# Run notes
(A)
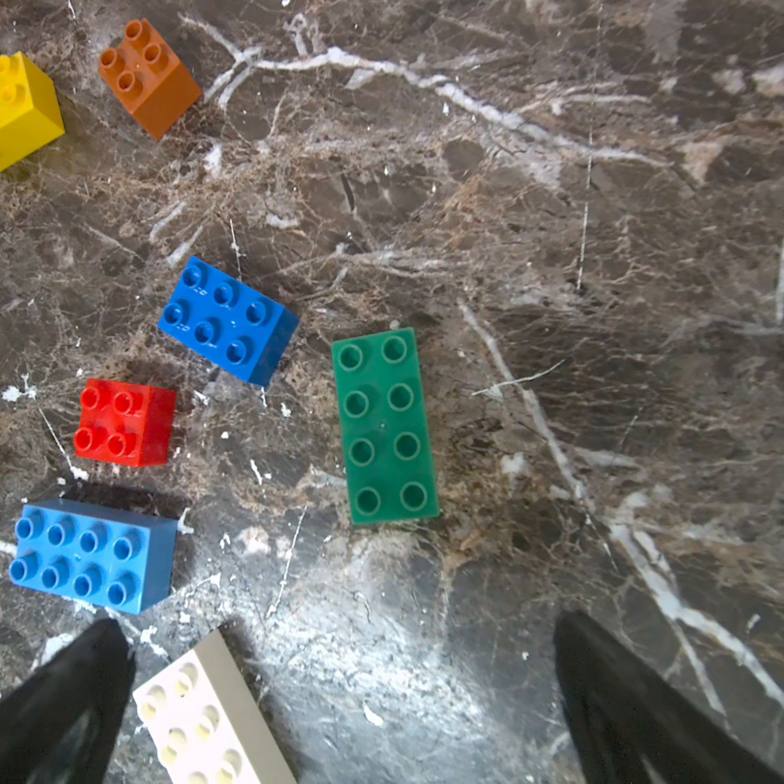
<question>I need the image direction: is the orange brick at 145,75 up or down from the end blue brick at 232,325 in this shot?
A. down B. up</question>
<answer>B</answer>
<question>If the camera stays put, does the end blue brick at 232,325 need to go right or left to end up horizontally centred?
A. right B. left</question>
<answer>A</answer>
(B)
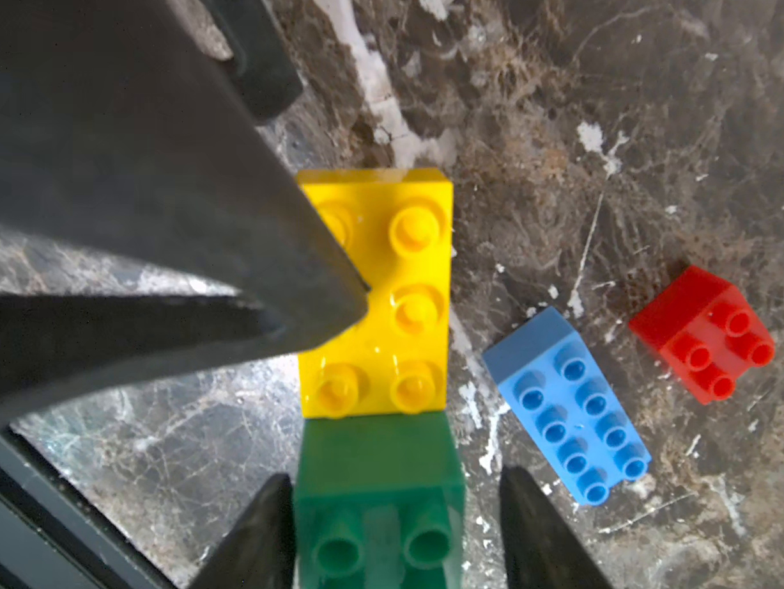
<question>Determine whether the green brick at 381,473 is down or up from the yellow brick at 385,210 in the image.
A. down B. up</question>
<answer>A</answer>
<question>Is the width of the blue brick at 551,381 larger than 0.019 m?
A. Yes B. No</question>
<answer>A</answer>
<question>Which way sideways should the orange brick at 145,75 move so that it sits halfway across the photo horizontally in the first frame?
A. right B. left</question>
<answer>A</answer>
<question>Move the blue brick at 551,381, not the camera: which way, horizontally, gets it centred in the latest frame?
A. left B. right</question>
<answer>A</answer>
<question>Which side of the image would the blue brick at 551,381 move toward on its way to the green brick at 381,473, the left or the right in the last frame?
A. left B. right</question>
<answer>A</answer>
